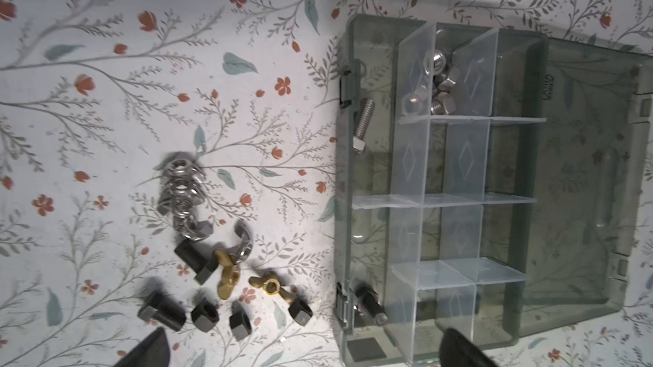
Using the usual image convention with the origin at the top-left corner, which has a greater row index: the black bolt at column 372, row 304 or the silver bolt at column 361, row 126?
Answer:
the black bolt
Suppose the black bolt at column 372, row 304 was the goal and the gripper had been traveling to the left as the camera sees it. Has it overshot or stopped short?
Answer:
overshot
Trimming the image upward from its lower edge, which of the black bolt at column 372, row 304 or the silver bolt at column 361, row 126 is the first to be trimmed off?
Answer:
the black bolt
